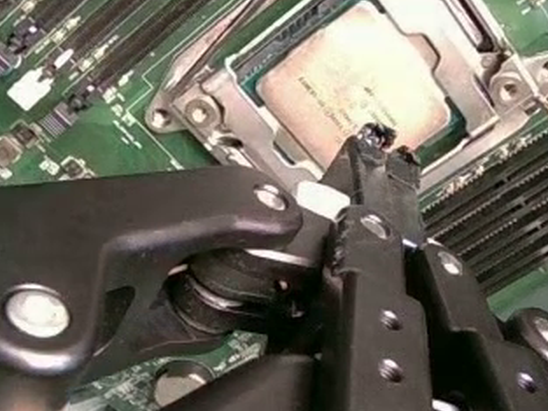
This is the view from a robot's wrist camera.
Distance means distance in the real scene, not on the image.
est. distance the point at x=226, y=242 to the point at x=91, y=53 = 10.4 cm.
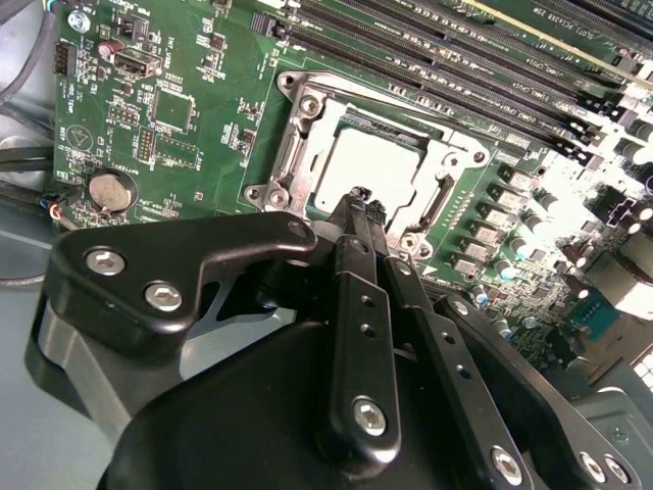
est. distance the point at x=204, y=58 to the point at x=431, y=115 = 10.1 cm.
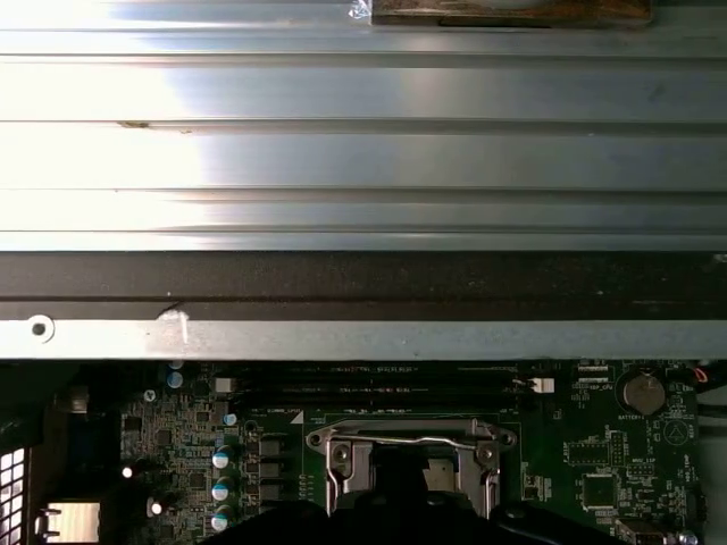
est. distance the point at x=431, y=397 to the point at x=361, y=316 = 15.7 cm.
